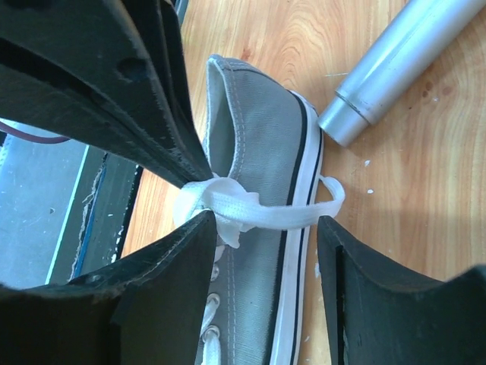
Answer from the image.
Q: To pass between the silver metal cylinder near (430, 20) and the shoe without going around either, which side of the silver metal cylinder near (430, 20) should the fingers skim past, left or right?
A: Left
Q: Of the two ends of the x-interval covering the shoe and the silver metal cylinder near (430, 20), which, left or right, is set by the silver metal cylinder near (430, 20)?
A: Right
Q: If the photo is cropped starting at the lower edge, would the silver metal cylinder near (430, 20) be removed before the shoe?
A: No
